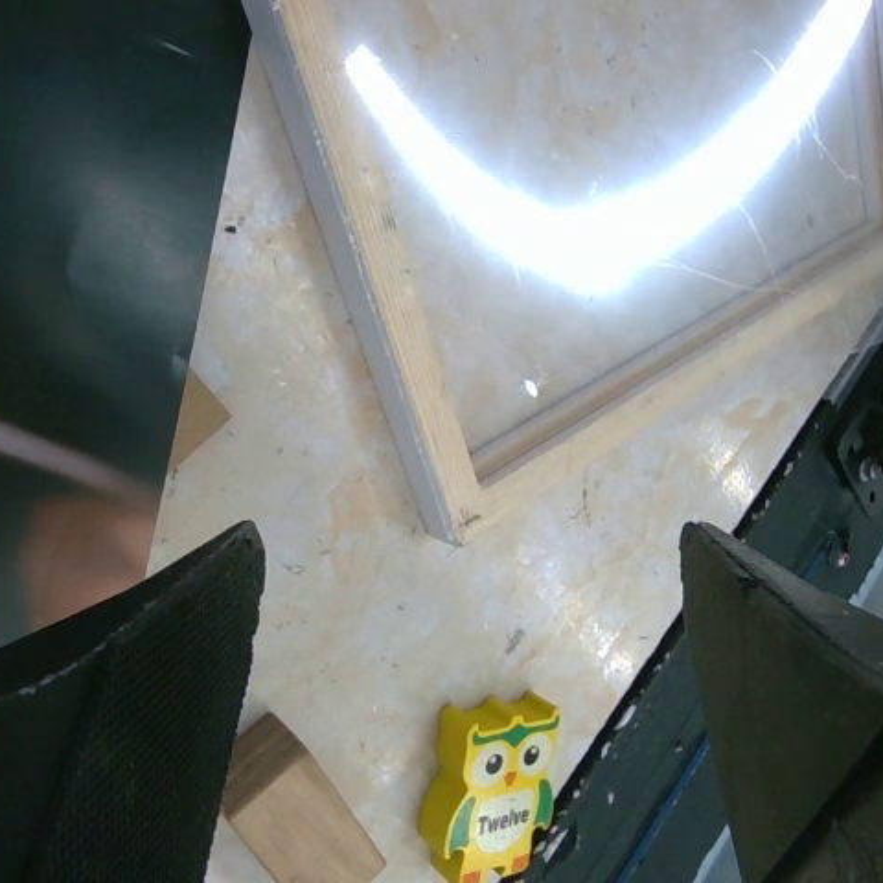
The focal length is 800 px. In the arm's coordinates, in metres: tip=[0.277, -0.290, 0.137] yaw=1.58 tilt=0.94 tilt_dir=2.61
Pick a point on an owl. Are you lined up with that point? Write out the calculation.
Owl: at (490, 791)
Going straight down, the gripper lands at: (249, 468)
Offset right in the image ≈ 0.088 m
Offset up in the image ≈ -0.133 m
Image right, in the arm's axes = (cos(yaw), sin(yaw)) = (cos(1.58), sin(1.58)) = (-0.009, 1.000)
Image up, in the arm's axes = (-sin(yaw), cos(yaw)) = (-1.000, -0.009)
Move = offset right × image right + offset up × image up = 0.088 × (-0.009, 1.000) + (-0.133) × (-1.000, -0.009) = (0.132, 0.089) m
Target = tip + move = (0.277, -0.290) + (0.132, 0.089) = (0.409, -0.201) m
Distance to move = √(0.132² + 0.089²) = 0.159 m
Lined up (within 0.02 m)? 0.159 ≥ 0.02, so no
